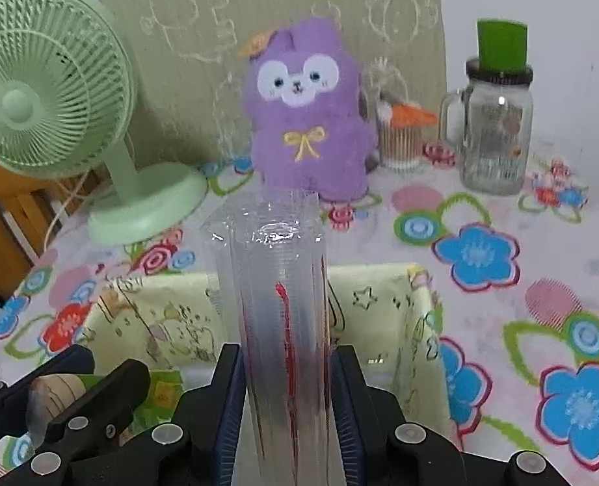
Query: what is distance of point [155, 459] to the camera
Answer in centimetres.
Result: 6.7 centimetres
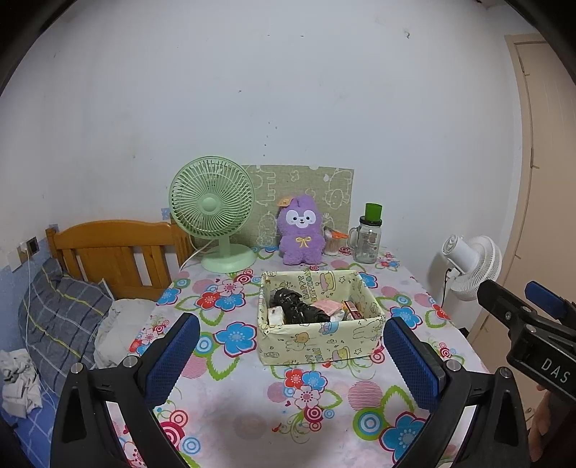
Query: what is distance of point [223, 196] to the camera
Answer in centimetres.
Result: 49.1 centimetres
